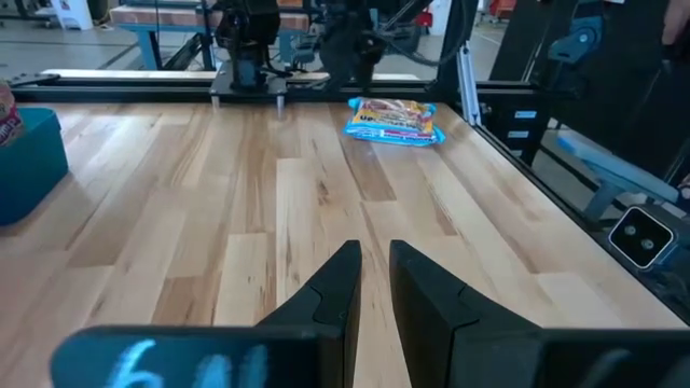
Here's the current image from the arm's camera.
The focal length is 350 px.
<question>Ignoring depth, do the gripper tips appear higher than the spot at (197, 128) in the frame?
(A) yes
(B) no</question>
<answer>B</answer>
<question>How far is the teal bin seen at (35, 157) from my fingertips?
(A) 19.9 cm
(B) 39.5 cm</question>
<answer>B</answer>
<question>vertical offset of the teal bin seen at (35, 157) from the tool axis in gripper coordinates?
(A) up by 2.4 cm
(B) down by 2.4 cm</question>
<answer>B</answer>
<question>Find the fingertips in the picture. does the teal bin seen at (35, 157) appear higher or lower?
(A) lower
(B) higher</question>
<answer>B</answer>
